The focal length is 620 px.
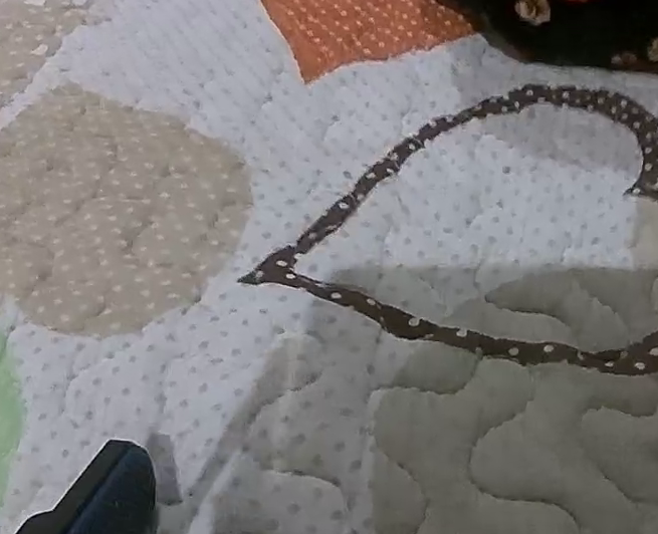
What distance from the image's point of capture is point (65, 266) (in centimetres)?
15.8

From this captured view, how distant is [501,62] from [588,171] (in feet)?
0.18

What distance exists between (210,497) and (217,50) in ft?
0.52

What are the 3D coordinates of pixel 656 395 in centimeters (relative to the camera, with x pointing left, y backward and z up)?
(-7.3, -12.4, -3.0)

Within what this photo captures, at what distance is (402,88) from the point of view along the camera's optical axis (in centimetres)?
19.4

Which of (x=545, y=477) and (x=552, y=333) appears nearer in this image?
(x=545, y=477)

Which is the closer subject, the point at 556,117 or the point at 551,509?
the point at 551,509

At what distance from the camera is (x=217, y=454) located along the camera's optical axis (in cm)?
12.5

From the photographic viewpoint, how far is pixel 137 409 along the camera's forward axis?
0.13 metres

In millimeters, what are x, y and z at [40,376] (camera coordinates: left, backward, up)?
(70, -137, -26)

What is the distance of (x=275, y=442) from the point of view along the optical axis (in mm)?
126

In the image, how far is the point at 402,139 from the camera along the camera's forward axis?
0.589 ft

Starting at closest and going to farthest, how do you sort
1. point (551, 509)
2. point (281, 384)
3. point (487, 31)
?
point (551, 509) < point (281, 384) < point (487, 31)

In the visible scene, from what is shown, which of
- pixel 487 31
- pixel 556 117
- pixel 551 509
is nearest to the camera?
pixel 551 509

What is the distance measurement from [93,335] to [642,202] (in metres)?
0.15

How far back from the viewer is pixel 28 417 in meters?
0.13

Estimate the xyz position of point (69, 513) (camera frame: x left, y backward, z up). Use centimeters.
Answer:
(4.3, -8.9, -3.9)

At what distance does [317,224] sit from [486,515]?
84 mm

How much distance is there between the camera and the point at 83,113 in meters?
0.20

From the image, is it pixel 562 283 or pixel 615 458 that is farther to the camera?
pixel 562 283

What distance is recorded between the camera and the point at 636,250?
0.487ft

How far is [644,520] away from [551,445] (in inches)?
1.03
